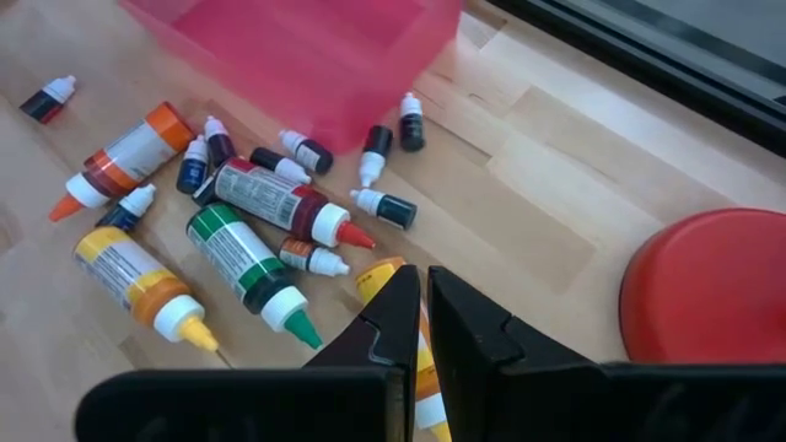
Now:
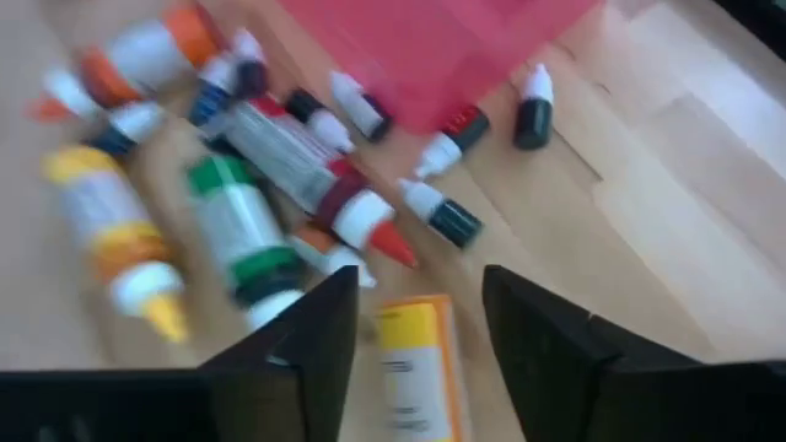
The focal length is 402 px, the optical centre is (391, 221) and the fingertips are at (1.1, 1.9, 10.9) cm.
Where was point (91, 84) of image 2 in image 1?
[98, 180]
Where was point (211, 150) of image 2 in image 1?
[203, 205]
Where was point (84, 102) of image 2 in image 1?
[93, 196]
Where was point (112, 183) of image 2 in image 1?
[131, 247]
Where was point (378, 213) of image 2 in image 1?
[339, 217]
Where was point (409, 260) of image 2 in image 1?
[369, 244]
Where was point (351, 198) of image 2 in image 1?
[317, 210]
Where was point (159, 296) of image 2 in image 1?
[190, 320]
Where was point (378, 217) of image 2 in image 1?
[339, 221]
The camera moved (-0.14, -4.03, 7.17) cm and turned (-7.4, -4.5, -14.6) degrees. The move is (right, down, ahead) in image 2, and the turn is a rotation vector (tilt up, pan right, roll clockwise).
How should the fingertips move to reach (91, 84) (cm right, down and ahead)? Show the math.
Match in image 1: (98, 180)
Lens distortion: small
With the camera's turn undone = (98, 180) rotated by (7.4, 4.5, 14.6) degrees = (161, 62)
Shift in x = 161 - 91 = 70 px
Pixels from centre = 161 - 391 = -230 px
Depth = (focal length * move right - pixels from centre * move ahead) / shift = (402 * (-0.14) - (-230) * 7.17) / 70 = (-56.28 - (-1649.1)) / 70 = 1592.82 / 70 = 22.8 cm
Right of the camera ~ -17.3 cm
Down from the camera ~ -7.9 cm
From the fingertips = (right, down, depth) - fingertips = (-17.3, -7.9, 22.8) - (1.1, 1.9, 10.9) = (-18.4, -9.8, 11.9) cm
Between the fingers? no
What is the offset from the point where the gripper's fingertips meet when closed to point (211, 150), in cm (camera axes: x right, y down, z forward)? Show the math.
Match in image 1: (203, 205)
Lens distortion: small
With the camera's turn undone = (203, 205) rotated by (7.4, 4.5, 14.6) degrees = (253, 112)
Shift in x = 253 - 211 = 42 px
Pixels from centre = 253 - 391 = -138 px
Depth = (focal length * move right - pixels from centre * move ahead) / shift = (402 * (-0.14) - (-138) * 7.17) / 42 = (-56.28 - (-989.46)) / 42 = 933.18 / 42 = 22.2 cm
Right of the camera = (x - centre x) * depth / focal length = (211 - 391) * 22.2 / 402 = -9.9 cm
Down from the camera = (y - centre y) * depth / focal length = (150 - 221) * 22.2 / 402 = -3.9 cm
From the fingertips = (right, down, depth) - fingertips = (-9.9, -3.9, 22.2) - (1.1, 1.9, 10.9) = (-11.0, -5.8, 11.3) cm
Between the fingers? no
